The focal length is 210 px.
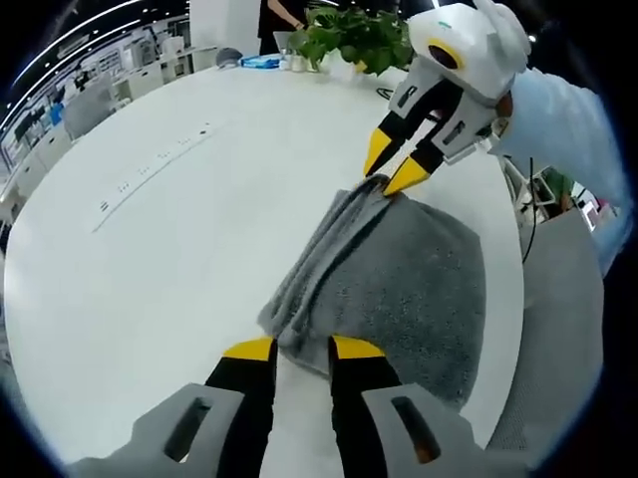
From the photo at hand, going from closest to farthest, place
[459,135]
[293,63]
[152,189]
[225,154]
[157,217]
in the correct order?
[459,135] → [157,217] → [152,189] → [225,154] → [293,63]

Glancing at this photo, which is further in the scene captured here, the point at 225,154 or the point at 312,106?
the point at 312,106

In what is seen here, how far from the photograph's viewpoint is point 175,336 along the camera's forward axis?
0.446 ft

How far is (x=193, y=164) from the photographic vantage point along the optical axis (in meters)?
0.243

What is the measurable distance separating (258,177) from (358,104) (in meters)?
0.355

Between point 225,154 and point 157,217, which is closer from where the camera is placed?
point 157,217

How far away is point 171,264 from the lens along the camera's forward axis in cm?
16.8

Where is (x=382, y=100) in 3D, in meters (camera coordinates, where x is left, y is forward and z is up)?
(-0.199, 0.473, 0.403)

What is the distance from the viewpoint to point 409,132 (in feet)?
0.523

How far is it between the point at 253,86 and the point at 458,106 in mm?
524

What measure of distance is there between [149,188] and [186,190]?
6.8 cm

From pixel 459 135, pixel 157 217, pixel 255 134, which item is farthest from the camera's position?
pixel 255 134

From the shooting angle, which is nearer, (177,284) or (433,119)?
(177,284)

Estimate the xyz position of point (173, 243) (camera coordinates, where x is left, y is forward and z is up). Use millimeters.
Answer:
(138, 179, -1)

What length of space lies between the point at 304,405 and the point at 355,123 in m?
0.419

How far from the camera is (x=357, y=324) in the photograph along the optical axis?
127 mm

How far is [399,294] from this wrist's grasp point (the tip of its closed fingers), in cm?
6.7

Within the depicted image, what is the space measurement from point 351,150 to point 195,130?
26.8 cm

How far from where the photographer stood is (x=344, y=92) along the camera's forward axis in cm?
45.8

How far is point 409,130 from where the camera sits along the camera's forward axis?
15.8 centimetres

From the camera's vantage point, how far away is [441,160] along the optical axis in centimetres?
14.0

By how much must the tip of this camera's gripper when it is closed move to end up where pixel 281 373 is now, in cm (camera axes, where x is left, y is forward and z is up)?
(2.0, 1.0, -4.7)

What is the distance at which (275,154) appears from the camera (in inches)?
10.41

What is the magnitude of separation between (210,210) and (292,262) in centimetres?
10.6

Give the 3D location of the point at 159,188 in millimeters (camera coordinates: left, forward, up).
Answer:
(196, 215, 70)

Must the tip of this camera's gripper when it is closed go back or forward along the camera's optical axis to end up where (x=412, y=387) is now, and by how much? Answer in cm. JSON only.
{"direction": "back", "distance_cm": 7.1}

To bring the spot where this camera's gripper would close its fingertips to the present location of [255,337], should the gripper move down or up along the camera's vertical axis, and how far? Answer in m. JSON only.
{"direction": "down", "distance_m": 0.022}
